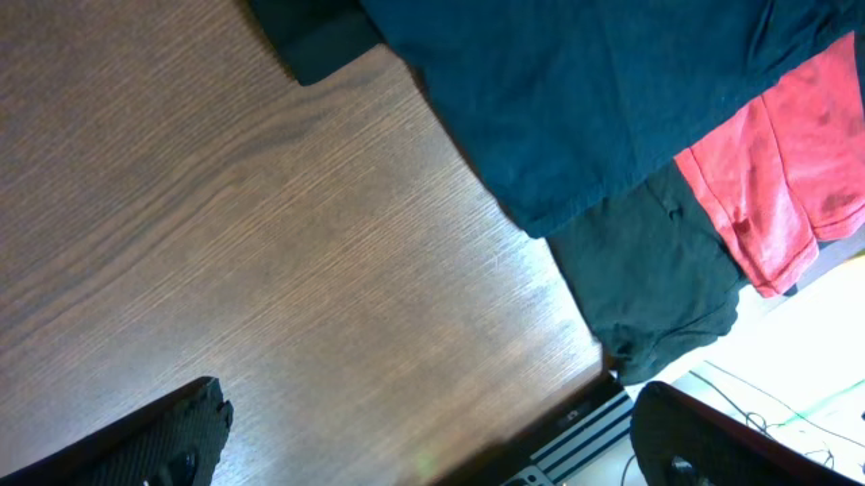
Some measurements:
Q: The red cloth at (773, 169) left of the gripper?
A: no
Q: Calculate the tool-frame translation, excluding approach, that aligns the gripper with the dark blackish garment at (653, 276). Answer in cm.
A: right 17.3; down 9.4
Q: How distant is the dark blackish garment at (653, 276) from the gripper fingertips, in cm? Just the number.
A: 30.1
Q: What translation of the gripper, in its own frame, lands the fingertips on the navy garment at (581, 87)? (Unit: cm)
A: right 9.0; up 4.7; forward 20.3
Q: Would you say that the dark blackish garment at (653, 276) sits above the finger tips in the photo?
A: yes
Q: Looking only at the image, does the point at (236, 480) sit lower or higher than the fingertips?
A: lower
